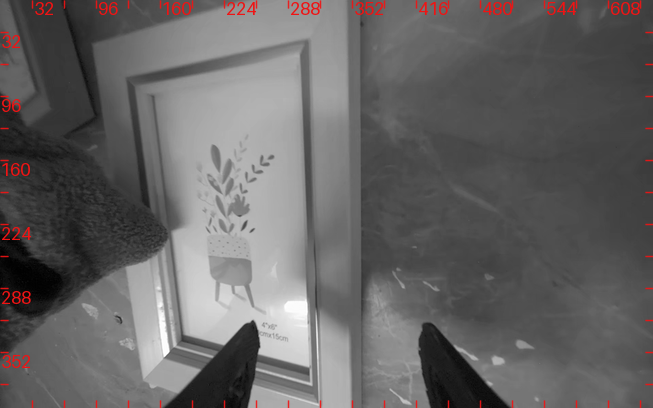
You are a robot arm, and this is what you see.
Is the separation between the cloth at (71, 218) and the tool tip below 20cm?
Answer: Yes
